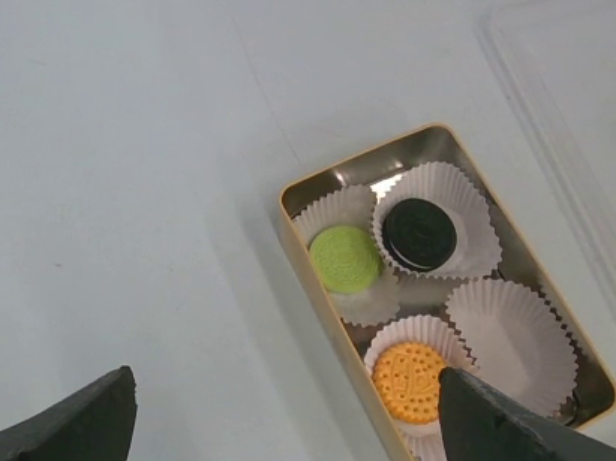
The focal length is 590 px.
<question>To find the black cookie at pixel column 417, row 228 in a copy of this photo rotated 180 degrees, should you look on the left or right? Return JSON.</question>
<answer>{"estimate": "left"}</answer>
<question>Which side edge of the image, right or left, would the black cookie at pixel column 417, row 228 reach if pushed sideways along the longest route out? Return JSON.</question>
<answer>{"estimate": "left"}</answer>
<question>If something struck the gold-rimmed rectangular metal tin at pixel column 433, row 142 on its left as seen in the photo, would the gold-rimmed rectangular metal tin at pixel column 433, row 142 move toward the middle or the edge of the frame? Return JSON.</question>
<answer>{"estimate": "the edge"}</answer>
